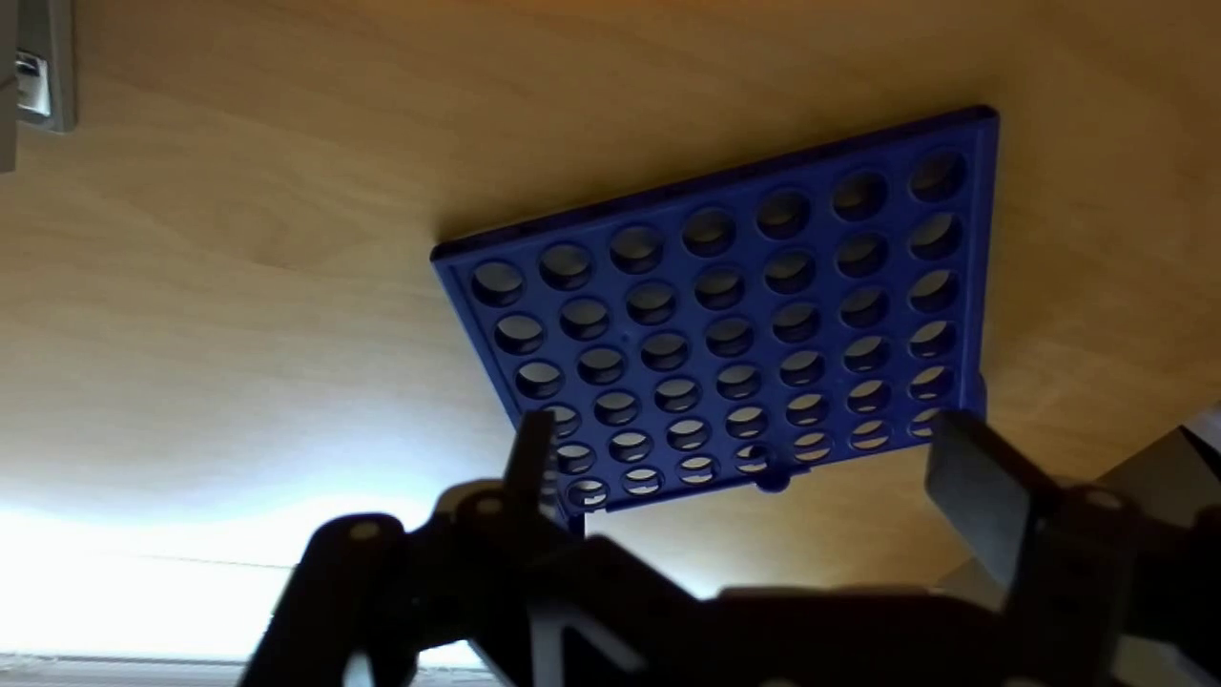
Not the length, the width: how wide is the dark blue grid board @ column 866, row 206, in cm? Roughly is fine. 26 cm
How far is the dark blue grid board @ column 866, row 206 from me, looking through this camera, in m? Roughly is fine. 0.33 m
